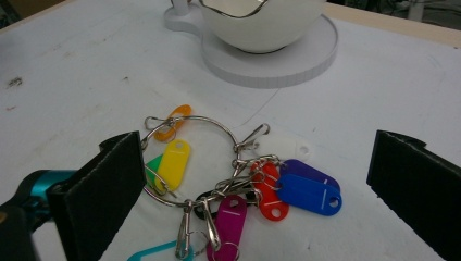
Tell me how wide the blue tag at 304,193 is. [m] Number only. 0.021
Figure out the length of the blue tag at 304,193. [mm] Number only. 46
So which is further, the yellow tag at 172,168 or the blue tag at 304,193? yellow tag
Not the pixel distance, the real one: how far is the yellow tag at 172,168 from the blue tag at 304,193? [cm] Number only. 10.6
